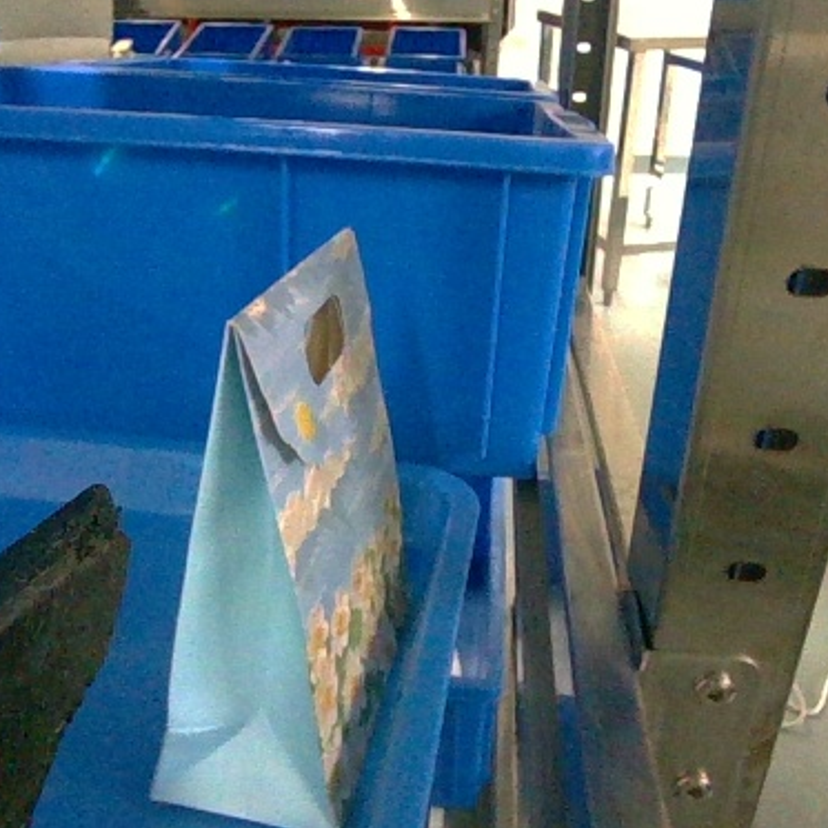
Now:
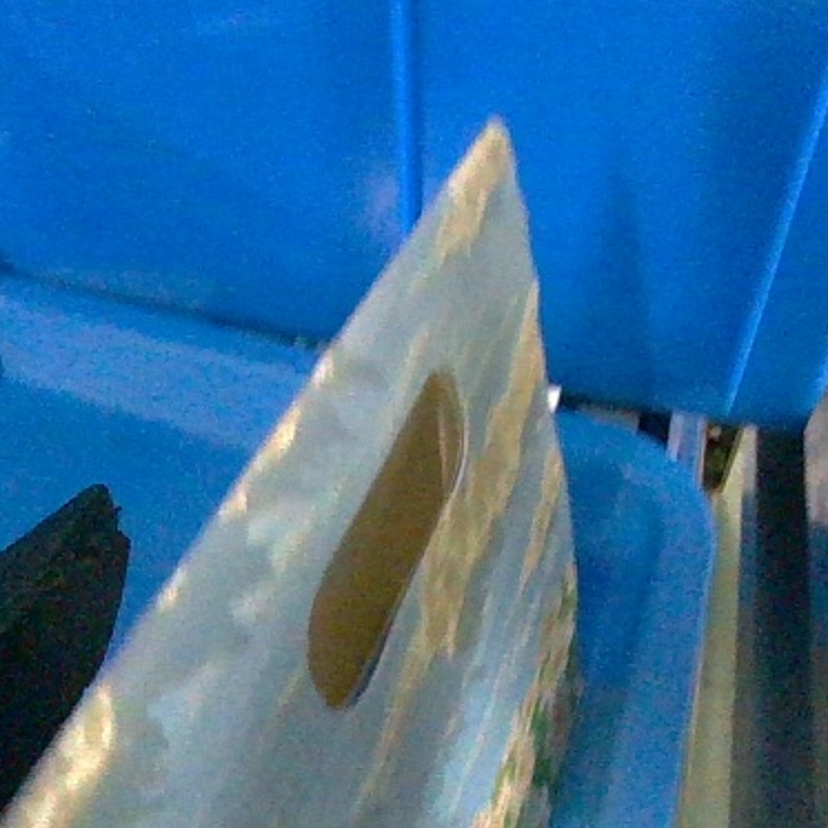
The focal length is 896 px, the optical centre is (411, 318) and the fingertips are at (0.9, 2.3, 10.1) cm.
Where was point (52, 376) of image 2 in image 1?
[20, 483]
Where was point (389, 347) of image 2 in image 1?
[314, 278]
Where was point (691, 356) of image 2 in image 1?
[459, 427]
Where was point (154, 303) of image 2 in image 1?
[108, 427]
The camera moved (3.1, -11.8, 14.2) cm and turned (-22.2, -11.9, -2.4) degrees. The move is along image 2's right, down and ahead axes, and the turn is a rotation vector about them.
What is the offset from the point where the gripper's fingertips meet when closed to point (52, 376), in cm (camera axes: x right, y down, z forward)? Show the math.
Match in image 1: (20, 483)
Lens distortion: small
Corrected for the turn = (20, 483) rotated by (22.2, 11.9, 2.4) degrees = (227, 119)
Parallax in y = 119 − 376 = -257 px
Pixels from centre = 119 − 318 = -199 px
Depth = (focal length × move down − pixels from centre × move ahead) ÷ parallax = (896 × (-11.8) − (-199) × 14.2) ÷ (-257) = (-10572.8 − (-2825.8)) ÷ (-257) = -7747 ÷ (-257) = 30.1 cm
Right of the camera = (x − centre x) × depth ÷ focal length = (52 − 411) × 30.1 ÷ 896 = -12.1 cm
Down from the camera = (y − centre y) × depth ÷ focal length = (376 − 318) × 30.1 ÷ 896 = 1.9 cm
From the fingertips = (right, down, depth) − fingertips = (-12.1, 1.9, 30.1) − (0.9, 2.3, 10.1) = (-13.0, -0.4, 20.0) cm
Would closing now pinch that exact spot? no
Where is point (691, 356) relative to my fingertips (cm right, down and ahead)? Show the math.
Match in image 1: (459, 427)
Lens distortion: small
Corrected for the turn = (459, 427) rotated by (22.2, 11.9, 2.4) degrees = (660, 76)
Parallax in y = 76 − 356 = -280 px
Pixels from centre = 76 − 318 = -242 px
Depth = (focal length × move down − pixels from centre × move ahead) ÷ parallax = (896 × (-11.8) − (-242) × 14.2) ÷ (-280) = (-10572.8 − (-3436.4)) ÷ (-280) = -7136.4 ÷ (-280) = 25.5 cm
Right of the camera = (x − centre x) × depth ÷ focal length = (691 − 411) × 25.5 ÷ 896 = 8.0 cm
Down from the camera = (y − centre y) × depth ÷ focal length = (356 − 318) × 25.5 ÷ 896 = 1.1 cm
From the fingertips = (right, down, depth) − fingertips = (8.0, 1.1, 25.5) − (0.9, 2.3, 10.1) = (7.1, -1.2, 15.4) cm
Would closing now pinch that exact spot? no
